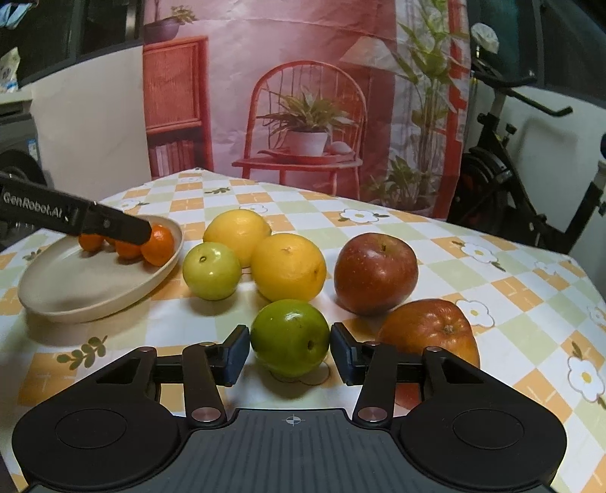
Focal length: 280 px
> Work out how far pixel (99, 170) is from the camera's viewpoint. (Unit: millimeters) Return JSON.
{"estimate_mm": 994}
> For pixel (311, 130) and pixel (281, 249), which is farther from the camera? Return JSON.
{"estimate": "pixel (311, 130)"}
> Give the depth of pixel (411, 148) relative to the camera. (Unit: millimeters) Return JSON.
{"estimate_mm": 971}
> How far do you reckon pixel (411, 148) is from pixel (346, 366)? (Unit: millimeters) Return JSON.
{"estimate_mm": 1100}
> which one is more distant pixel (346, 366) or pixel (180, 306)
Return JSON.
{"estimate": "pixel (180, 306)"}
> Is the gap between the camera and pixel (402, 406) smaller than 50 millimetres? Return JSON.
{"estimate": false}
